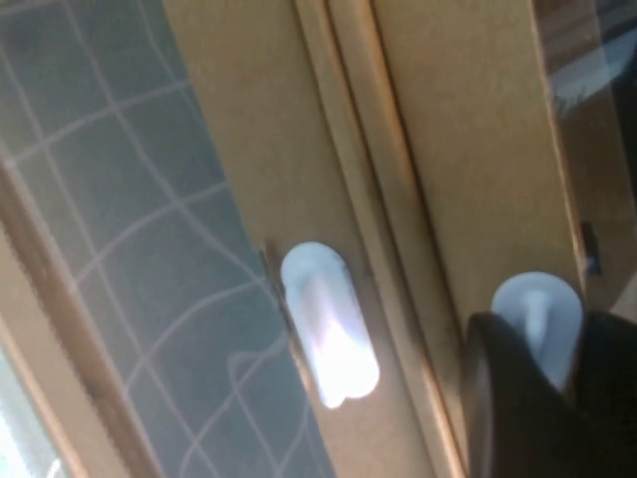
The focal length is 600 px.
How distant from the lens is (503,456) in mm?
61

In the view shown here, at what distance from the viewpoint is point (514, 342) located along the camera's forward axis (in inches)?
3.88

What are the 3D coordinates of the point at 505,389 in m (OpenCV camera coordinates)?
(0.026, 0.019, 0.081)

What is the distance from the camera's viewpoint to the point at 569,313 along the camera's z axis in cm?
10.4

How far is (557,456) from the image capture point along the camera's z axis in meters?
0.061

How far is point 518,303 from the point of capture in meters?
0.106

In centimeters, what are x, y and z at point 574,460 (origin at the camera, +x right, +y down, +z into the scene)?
(2.6, 2.1, 5.9)

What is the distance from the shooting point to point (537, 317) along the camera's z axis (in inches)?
4.07

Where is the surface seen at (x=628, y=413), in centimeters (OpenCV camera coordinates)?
(4.9, 2.6, 9.4)

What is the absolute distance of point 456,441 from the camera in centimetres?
12.5

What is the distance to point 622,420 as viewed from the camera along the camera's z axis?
0.095 metres

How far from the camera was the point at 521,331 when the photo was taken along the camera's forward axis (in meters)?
0.105
